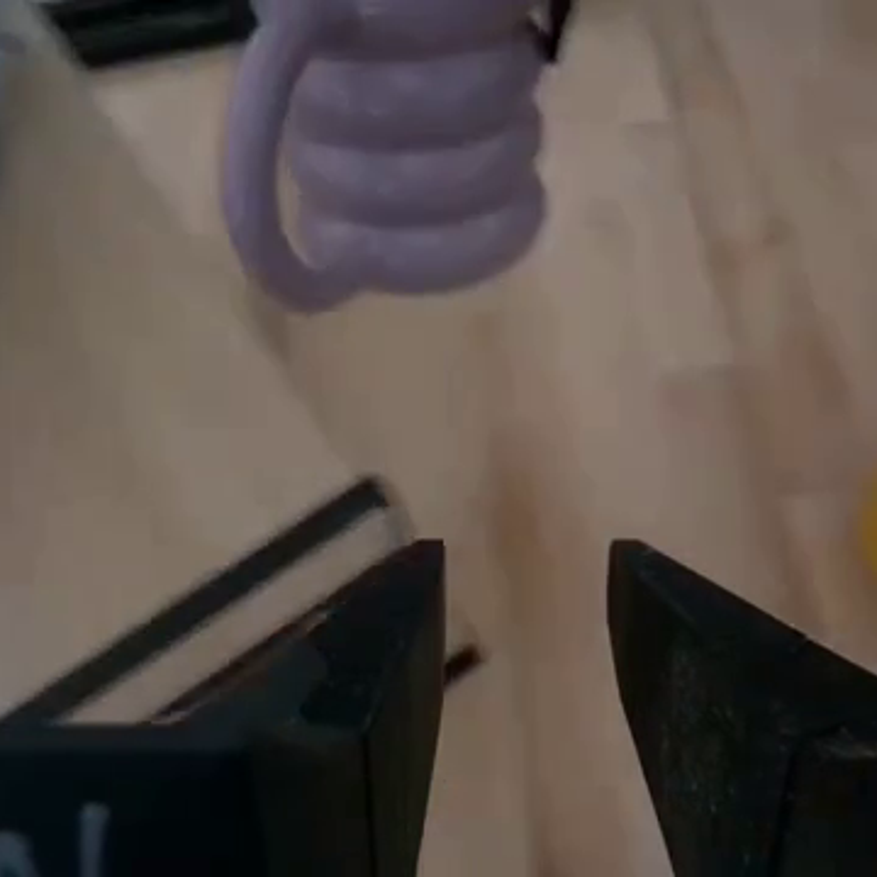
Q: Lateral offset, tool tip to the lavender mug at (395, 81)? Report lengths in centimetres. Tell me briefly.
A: 3.1 cm left or so.
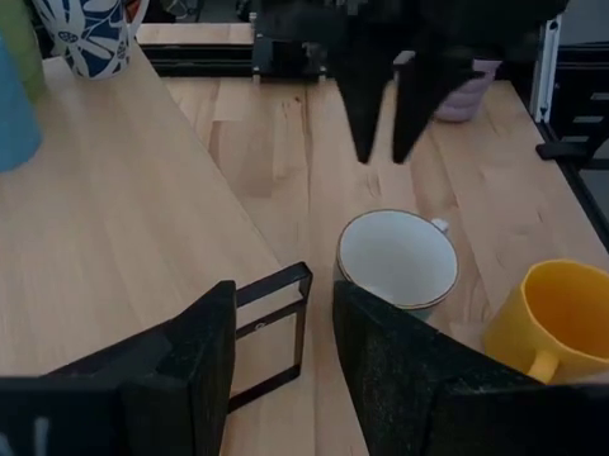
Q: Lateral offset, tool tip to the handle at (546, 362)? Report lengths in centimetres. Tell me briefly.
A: 20.6 cm right or so.
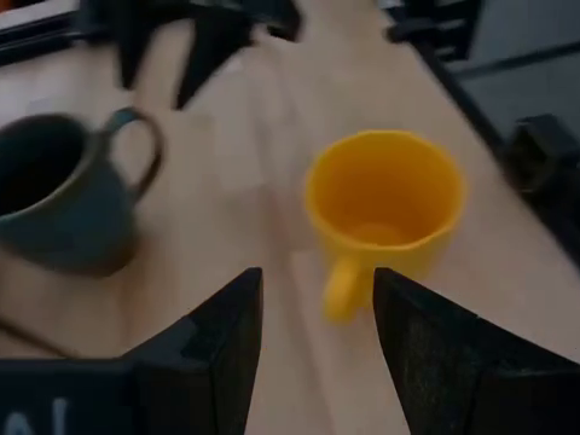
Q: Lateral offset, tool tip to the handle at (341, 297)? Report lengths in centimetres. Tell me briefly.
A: 1.7 cm right or so.
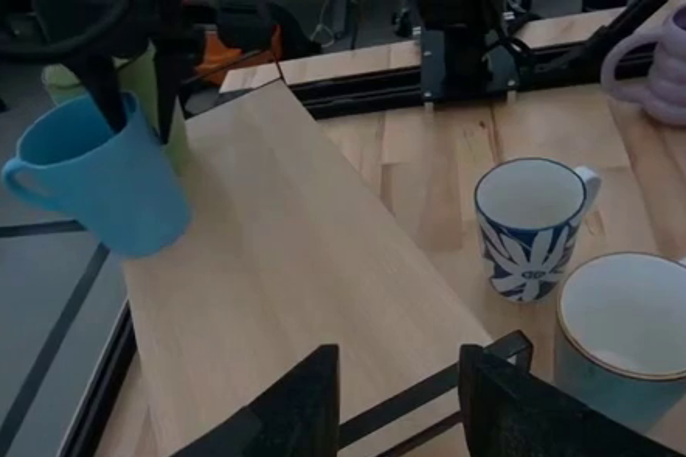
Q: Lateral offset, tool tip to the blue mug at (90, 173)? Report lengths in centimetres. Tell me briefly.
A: 18.3 cm left or so.
